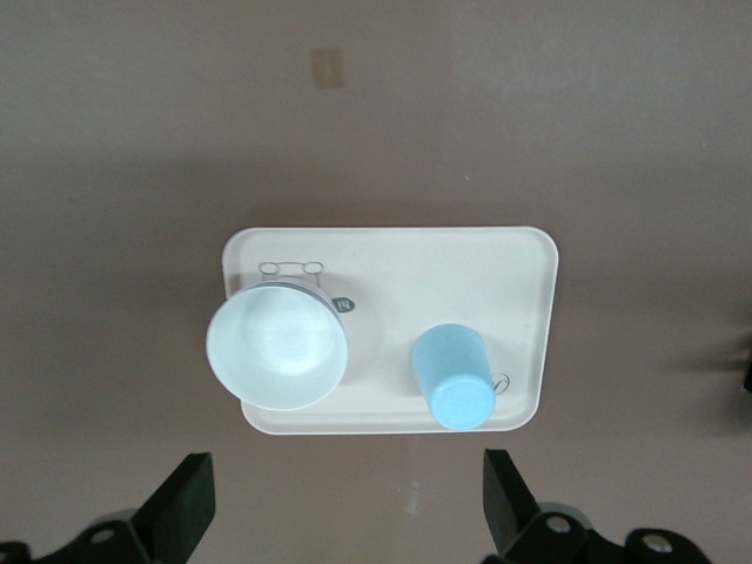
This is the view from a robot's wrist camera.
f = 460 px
A ruler laid along the light blue cup would read about 9.8 centimetres.
The distance of the tray at 397,281 from the light blue cup at 450,361 is about 9.0 centimetres.
To fit around the light blue cup, the fingers should spread 6.2 centimetres.
The range from the camera to the tray is 42.9 centimetres.
